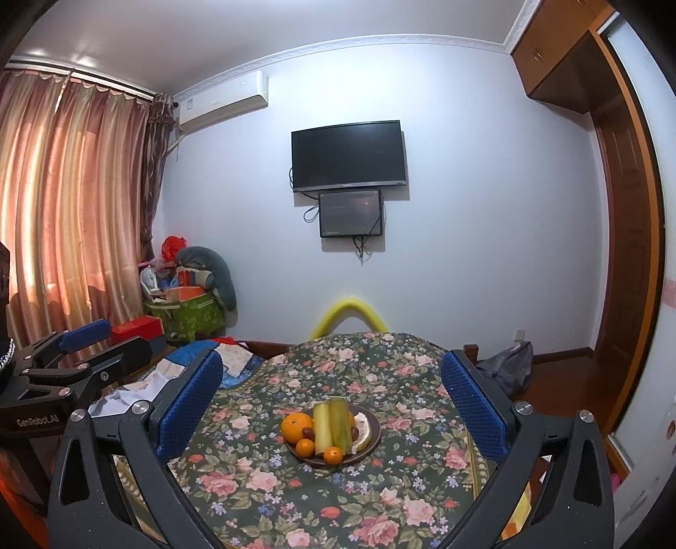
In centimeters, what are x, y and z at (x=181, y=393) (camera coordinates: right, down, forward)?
(-5.7, 4.3, 8.2)

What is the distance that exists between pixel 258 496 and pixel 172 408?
0.38m

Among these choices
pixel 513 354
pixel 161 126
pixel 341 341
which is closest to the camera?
pixel 341 341

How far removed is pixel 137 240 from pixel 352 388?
6.603ft

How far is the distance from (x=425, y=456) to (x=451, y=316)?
137.8cm

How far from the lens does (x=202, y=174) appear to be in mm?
1854

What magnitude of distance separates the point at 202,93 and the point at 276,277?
1.73 metres

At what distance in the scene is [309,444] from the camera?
405mm

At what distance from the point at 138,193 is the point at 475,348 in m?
2.53

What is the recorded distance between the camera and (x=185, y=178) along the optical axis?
1899 millimetres

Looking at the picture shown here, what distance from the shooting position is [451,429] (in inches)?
17.61

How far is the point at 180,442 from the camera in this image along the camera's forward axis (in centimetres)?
7.1

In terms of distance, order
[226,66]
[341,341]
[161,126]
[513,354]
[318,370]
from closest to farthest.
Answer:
[318,370]
[341,341]
[513,354]
[226,66]
[161,126]

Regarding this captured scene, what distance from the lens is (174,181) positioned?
1.93 metres

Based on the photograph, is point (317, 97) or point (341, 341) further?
point (317, 97)

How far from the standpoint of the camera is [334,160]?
1.53 meters

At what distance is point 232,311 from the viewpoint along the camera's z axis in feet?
6.49

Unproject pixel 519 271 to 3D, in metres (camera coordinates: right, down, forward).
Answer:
(1.282, -0.058, 1.447)

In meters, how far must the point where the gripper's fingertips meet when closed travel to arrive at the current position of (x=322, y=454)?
0.39

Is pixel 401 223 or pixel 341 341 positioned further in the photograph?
pixel 401 223

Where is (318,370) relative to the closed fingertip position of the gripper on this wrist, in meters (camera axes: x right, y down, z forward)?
(-0.040, 0.258, 0.686)

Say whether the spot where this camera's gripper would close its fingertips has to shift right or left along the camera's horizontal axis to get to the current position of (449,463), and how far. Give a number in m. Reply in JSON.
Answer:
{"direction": "right", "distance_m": 0.219}

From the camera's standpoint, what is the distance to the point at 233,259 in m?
1.90

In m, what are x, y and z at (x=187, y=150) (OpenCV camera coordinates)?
(-1.257, -1.147, 1.854)

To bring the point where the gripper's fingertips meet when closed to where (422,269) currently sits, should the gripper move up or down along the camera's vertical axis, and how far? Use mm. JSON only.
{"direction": "up", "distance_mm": 107}

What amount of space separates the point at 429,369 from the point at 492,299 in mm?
1139

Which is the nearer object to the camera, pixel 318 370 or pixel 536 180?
pixel 318 370
